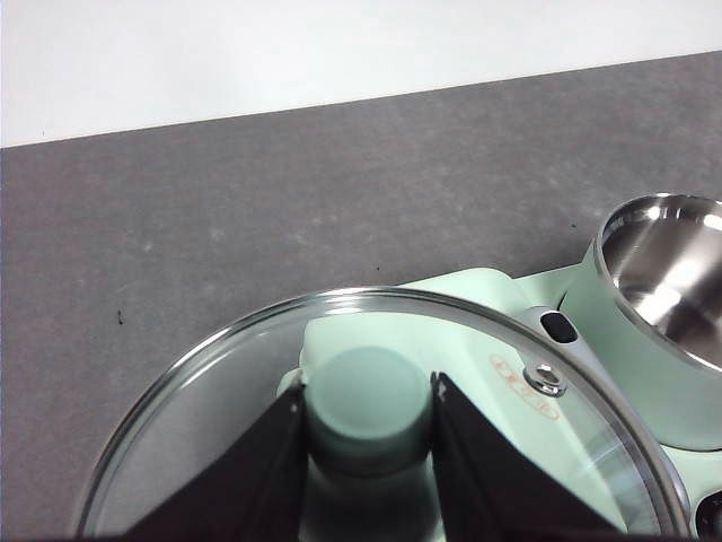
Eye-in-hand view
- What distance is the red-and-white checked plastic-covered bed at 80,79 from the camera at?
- I can't see the red-and-white checked plastic-covered bed here.
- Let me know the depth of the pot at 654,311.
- 39.4 centimetres
